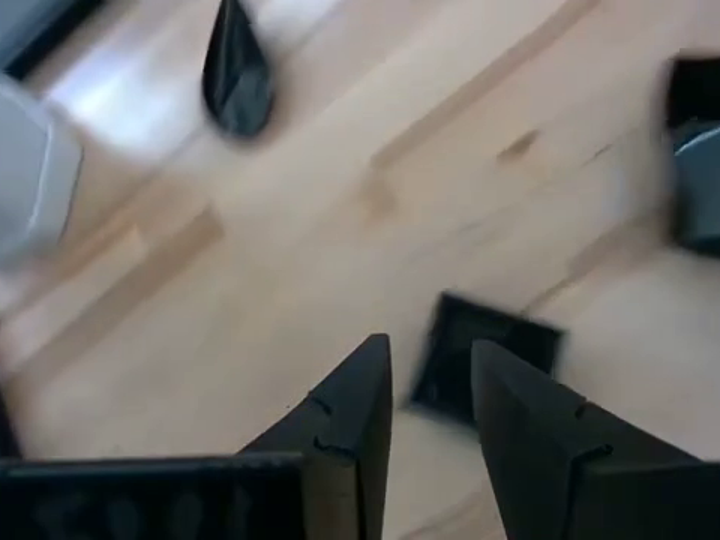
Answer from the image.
Q1. Estimate the straight-line distance from the gripper tips to the square plate near (x=462, y=336). Round it. Answer in a sentence.
A1. The gap between the jaw tips and the square plate near (x=462, y=336) is about 13 centimetres.

